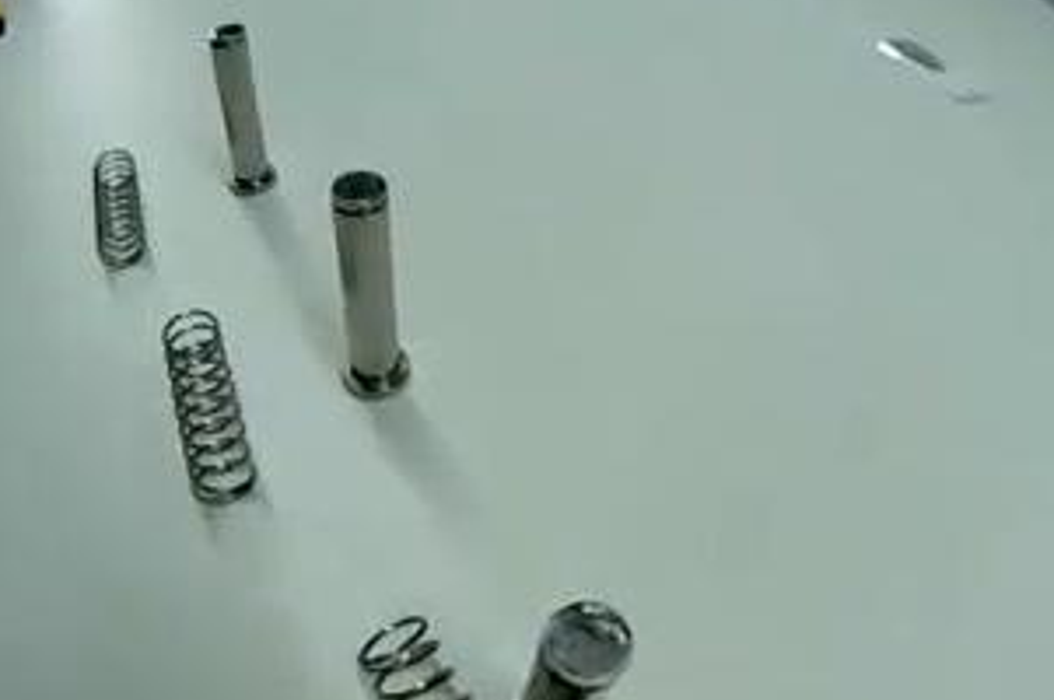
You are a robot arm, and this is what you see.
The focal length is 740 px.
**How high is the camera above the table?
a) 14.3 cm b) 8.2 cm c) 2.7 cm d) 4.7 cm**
a

